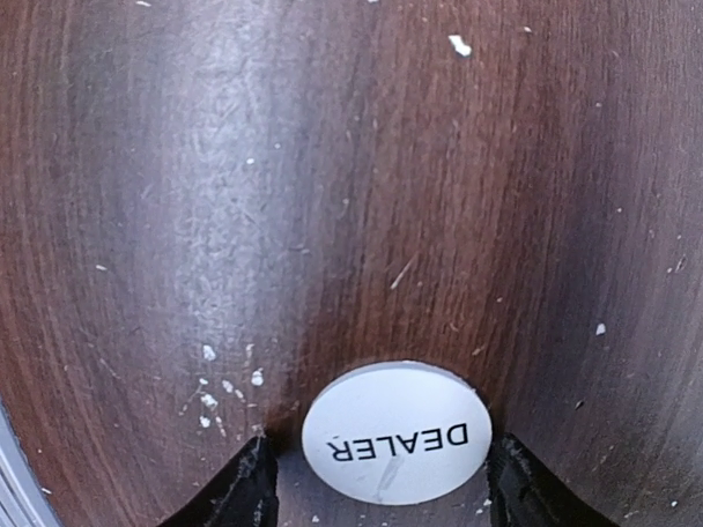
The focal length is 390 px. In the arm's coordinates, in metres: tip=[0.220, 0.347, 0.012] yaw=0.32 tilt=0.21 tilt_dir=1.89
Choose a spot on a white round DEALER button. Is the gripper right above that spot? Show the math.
White round DEALER button: pixel (397, 433)
Where the gripper would land: (382, 455)
Offset right in the picture ≈ 0.003 m
Offset up in the picture ≈ 0.007 m
Picture right, in the arm's axes = (cos(yaw), sin(yaw)) = (cos(0.32), sin(0.32)) = (0.949, 0.315)
Picture up, in the arm's axes = (-sin(yaw), cos(yaw)) = (-0.315, 0.949)
Move = offset right × picture right + offset up × picture up = 0.003 × (0.949, 0.315) + 0.007 × (-0.315, 0.949) = (0.001, 0.008) m
Target = tip + move = (0.220, 0.347) + (0.001, 0.008) = (0.221, 0.355) m
Length of the move = √(0.001² + 0.008²) = 0.008 m
Lined up (within 0.02 m)? 0.008 < 0.02, so yes
